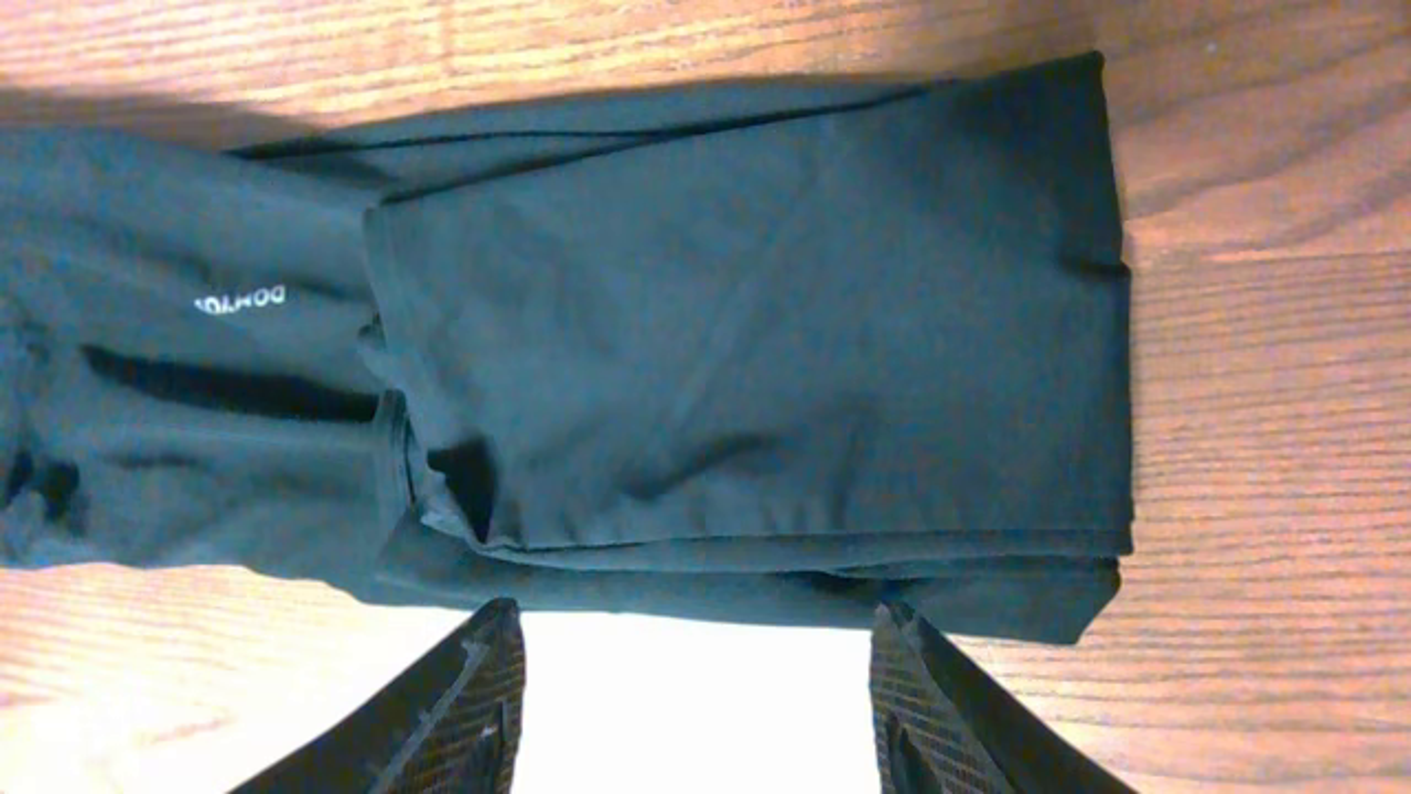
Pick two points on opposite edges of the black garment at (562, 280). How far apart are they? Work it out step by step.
Physical span ~ 17.4 cm
Edge pixels: (550, 101), (586, 607)
Span in the image = sqrt((586 - 550)**2 + (607 - 101)**2) = 507 px
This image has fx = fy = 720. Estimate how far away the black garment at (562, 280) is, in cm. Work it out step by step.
Distance from the camera = focal length * physical span / span in the image = 720 * 17.4 / 507 = 24.7 cm
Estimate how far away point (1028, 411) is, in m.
0.21
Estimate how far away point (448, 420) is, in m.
0.24
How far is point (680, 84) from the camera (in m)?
0.24
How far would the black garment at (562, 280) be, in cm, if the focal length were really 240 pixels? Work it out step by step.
Distance from the camera = focal length * physical span / span in the image = 240 * 17.4 / 507 = 8.2 cm
